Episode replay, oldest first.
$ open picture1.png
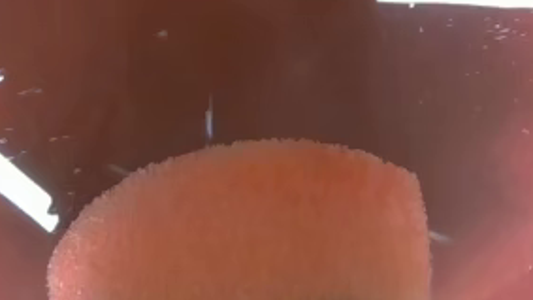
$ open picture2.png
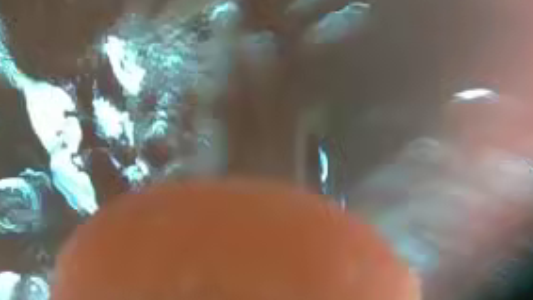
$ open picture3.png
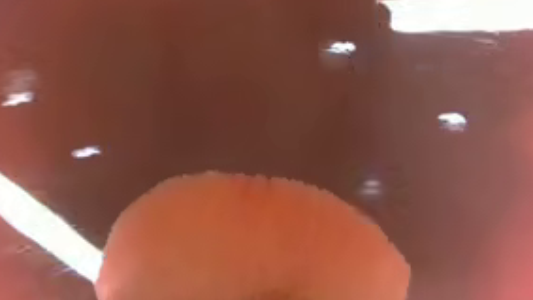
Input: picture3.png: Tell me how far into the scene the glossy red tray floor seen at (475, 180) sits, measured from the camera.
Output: 0.142 meters.
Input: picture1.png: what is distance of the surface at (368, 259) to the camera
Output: 0.074 meters.
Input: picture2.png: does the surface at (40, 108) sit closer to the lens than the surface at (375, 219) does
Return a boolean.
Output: True
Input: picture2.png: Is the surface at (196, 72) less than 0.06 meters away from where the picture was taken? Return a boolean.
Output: False
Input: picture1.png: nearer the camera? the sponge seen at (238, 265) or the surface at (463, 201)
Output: The sponge seen at (238, 265).
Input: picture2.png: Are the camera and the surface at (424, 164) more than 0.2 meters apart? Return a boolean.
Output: False
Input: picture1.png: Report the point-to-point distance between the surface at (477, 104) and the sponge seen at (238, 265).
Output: 0.081 meters.
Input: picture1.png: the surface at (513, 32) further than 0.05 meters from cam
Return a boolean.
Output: True
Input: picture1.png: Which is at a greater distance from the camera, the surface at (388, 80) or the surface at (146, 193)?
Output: The surface at (388, 80).
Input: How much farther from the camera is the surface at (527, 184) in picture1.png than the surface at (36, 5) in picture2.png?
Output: 0.040 meters.
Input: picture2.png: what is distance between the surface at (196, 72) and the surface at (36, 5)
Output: 0.029 meters.
